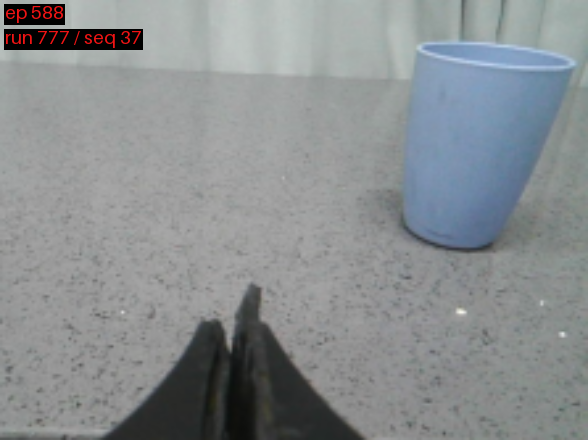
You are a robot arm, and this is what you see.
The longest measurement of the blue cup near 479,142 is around 0.120 metres.
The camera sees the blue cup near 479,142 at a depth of 0.276 metres.
